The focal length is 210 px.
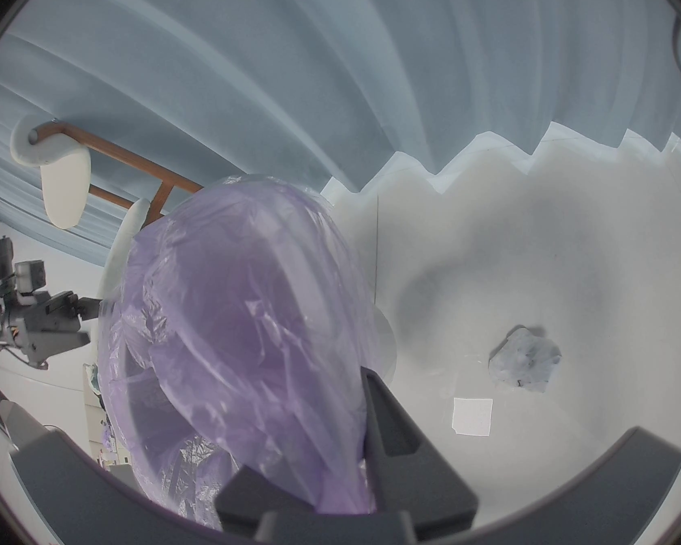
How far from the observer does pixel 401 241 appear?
451 mm

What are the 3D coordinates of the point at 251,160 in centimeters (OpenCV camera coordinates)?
(-21.1, -26.3, 43.8)

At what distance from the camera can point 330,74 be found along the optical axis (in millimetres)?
268

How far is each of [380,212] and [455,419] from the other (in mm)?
468

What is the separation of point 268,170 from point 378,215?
297 millimetres

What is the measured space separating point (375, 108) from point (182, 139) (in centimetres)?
45.5

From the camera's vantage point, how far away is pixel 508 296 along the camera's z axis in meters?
0.299

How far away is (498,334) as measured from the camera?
293 millimetres

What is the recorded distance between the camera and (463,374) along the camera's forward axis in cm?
30.7

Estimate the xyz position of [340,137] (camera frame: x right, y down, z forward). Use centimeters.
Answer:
(-0.2, -26.7, 37.4)

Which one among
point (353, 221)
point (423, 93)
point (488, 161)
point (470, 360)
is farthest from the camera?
point (353, 221)

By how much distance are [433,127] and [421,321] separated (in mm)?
360

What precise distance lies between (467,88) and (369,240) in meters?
0.379

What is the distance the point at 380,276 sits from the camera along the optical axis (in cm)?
45.8

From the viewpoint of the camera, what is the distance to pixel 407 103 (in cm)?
27.9

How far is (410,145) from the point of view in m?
0.397

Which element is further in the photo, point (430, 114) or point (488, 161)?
point (488, 161)

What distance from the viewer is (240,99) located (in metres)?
0.327

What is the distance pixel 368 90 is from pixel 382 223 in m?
0.289

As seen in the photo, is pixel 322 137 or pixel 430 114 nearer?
pixel 430 114

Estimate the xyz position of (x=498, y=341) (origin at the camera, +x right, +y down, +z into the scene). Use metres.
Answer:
(0.263, 0.117, 0.290)

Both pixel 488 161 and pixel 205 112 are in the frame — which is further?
pixel 488 161

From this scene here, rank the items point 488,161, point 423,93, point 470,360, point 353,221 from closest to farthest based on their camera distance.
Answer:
point 423,93, point 470,360, point 488,161, point 353,221
